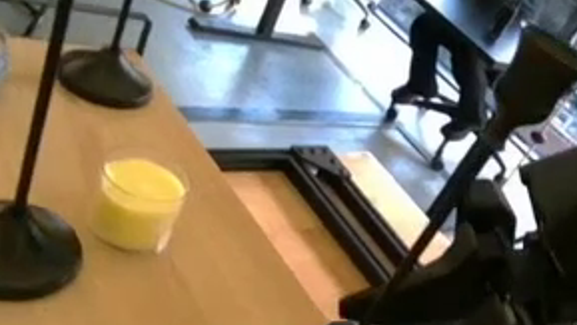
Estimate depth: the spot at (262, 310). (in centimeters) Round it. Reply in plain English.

The spot at (262, 310) is at a depth of 40 centimeters.

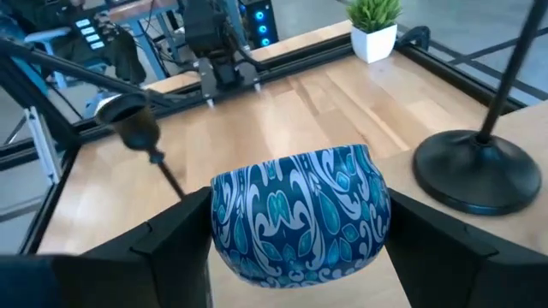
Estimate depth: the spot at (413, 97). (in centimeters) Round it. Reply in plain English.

The spot at (413, 97) is at a depth of 48 centimeters.

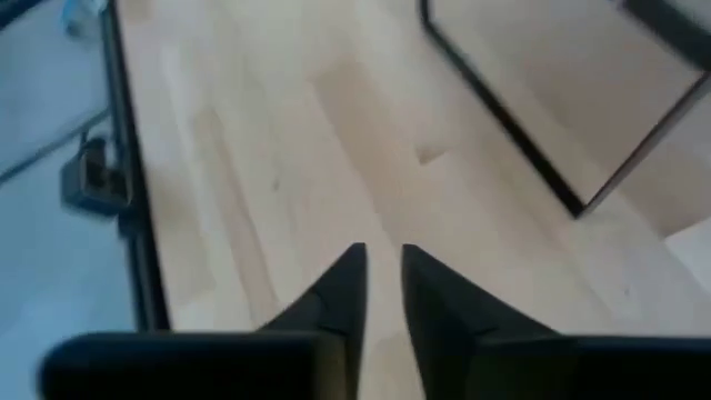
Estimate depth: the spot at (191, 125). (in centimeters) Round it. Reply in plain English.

The spot at (191, 125) is at a depth of 36 centimeters.

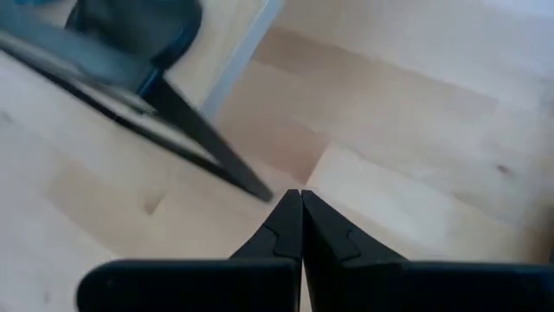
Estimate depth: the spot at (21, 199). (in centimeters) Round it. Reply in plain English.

The spot at (21, 199) is at a depth of 30 centimeters.

